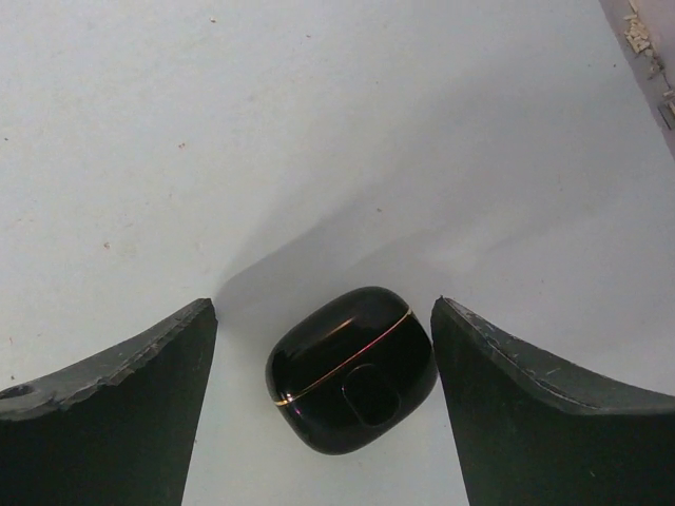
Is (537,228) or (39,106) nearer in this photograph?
(39,106)

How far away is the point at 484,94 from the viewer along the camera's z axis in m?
0.168

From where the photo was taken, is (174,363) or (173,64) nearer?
(174,363)

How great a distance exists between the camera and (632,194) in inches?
7.16

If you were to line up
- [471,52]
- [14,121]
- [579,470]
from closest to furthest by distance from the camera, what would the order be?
[579,470]
[14,121]
[471,52]

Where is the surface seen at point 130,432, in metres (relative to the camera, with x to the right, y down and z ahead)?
(-0.039, 0.034, 0.083)

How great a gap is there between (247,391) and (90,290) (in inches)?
2.42

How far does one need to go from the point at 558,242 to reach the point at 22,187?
18.8 cm

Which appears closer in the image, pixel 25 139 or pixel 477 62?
pixel 25 139

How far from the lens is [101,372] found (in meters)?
0.083

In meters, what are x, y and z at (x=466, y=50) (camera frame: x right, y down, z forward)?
(0.047, -0.074, 0.166)

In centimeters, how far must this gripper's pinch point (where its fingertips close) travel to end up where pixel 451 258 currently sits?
5.2

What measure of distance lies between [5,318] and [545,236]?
0.189 metres

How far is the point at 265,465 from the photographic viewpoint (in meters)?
0.157

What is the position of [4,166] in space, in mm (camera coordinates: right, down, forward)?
(-104, -27, 137)

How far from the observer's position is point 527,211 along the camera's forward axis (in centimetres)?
17.3

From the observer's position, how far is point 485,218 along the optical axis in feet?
0.556

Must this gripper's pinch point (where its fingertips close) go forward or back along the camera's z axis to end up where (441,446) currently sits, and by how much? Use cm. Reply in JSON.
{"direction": "forward", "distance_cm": 2.0}

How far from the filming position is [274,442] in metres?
0.157

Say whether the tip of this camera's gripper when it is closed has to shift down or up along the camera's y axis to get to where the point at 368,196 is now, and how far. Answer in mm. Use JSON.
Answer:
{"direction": "up", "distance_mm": 38}

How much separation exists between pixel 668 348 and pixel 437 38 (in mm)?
155

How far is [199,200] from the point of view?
0.489 feet

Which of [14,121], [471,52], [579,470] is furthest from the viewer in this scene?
[471,52]

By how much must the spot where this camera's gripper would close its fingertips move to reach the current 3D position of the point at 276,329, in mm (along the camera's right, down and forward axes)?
(-16, 9, 6)

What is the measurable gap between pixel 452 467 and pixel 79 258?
15.1 cm

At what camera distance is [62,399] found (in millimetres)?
66

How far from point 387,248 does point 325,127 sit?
0.048 m
